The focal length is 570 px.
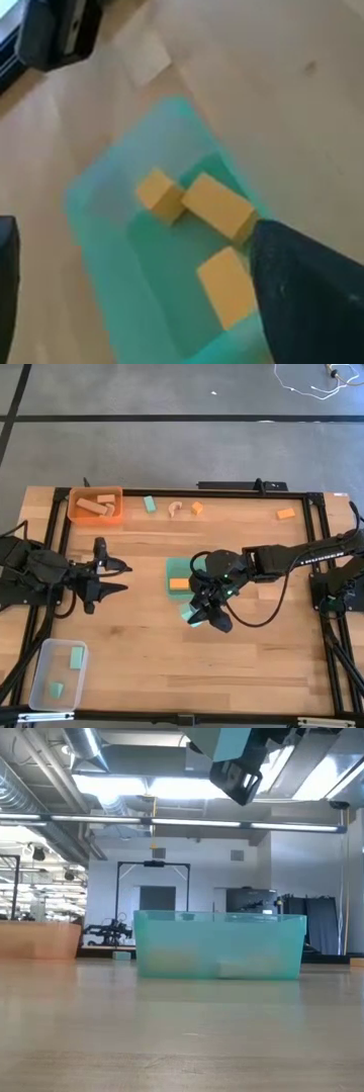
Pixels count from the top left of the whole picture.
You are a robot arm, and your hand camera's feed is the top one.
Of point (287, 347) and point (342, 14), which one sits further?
point (342, 14)

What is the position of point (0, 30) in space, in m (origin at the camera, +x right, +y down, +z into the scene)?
(-0.259, -0.216, 0.779)

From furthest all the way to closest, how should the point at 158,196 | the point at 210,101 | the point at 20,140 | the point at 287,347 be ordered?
1. the point at 20,140
2. the point at 210,101
3. the point at 158,196
4. the point at 287,347

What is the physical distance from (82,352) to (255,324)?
18.9cm

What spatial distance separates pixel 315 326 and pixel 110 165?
14.71 inches

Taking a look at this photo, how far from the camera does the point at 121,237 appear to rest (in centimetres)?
47.5

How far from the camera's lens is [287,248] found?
9.3 cm

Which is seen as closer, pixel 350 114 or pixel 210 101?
pixel 350 114

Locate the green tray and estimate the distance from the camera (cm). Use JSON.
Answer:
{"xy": [138, 361], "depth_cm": 37.0}

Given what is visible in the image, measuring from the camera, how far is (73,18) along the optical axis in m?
0.277

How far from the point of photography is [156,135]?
44.6 centimetres

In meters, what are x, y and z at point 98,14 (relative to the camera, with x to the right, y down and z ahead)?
(-0.047, -0.093, 0.310)

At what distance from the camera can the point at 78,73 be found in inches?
25.75

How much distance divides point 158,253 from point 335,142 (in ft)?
0.523

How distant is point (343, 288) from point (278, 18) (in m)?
0.463

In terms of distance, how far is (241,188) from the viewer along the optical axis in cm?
44.6

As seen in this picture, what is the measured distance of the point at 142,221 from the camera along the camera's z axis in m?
0.492

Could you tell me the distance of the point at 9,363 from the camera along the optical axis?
507 mm
